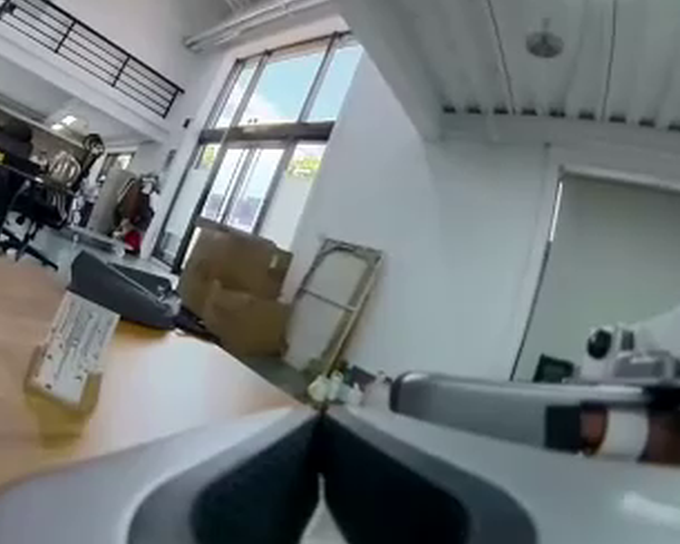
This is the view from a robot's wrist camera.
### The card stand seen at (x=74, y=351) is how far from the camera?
approximately 38 cm

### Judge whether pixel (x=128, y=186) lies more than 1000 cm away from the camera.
no

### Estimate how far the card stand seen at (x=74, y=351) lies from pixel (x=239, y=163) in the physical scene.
approximately 492 cm

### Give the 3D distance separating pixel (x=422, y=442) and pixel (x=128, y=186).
approximately 652 cm

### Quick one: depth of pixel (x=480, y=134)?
approximately 272 cm

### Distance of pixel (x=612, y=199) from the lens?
approximately 232 cm

